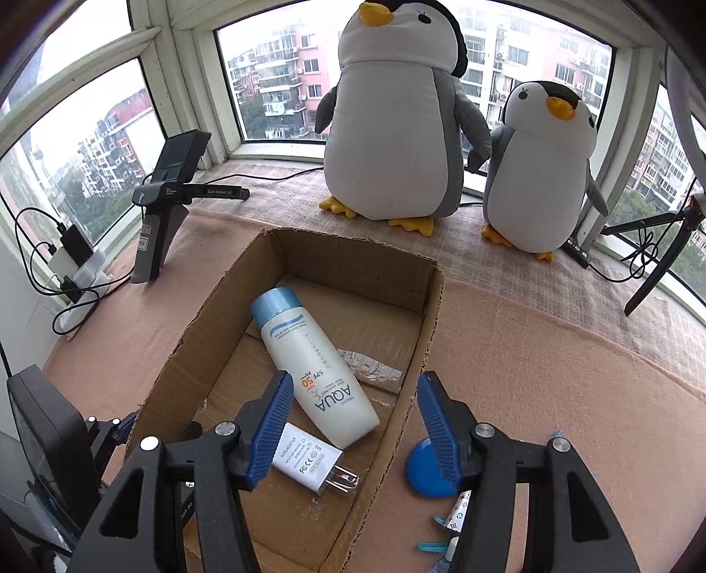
pixel (388,334) vs pixel (443,211) closest: Pixel (388,334).
pixel (404,536) vs pixel (536,459) closest: Pixel (536,459).
pixel (564,414) vs pixel (143,190) closest: Pixel (564,414).
pixel (392,197) depth (from camera): 29.2cm.
3D distance between pixel (564,414) and pixel (392,197): 29.2cm.
